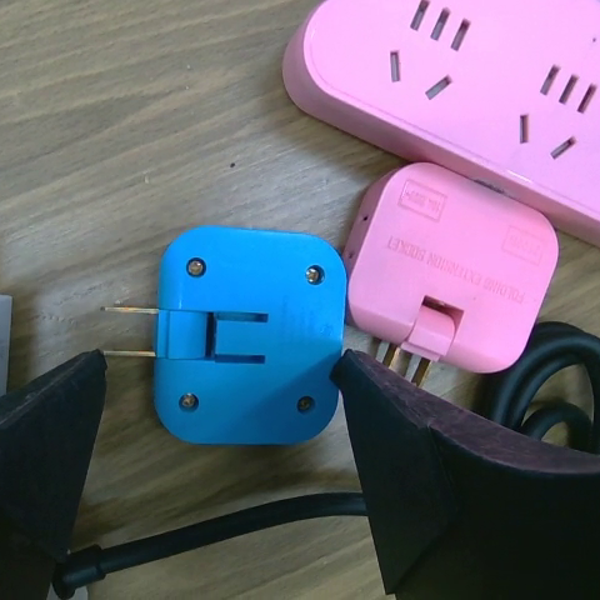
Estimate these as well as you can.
Which object has less sideways clearance from the picture's left border, the blue plug at pixel x=251, y=300 or the adapter at pixel x=451, y=261?
The blue plug

With a horizontal ruler's zero at the left edge of the photo, which has the smaller reading, the blue plug at pixel x=251, y=300 or the adapter at pixel x=451, y=261?
The blue plug

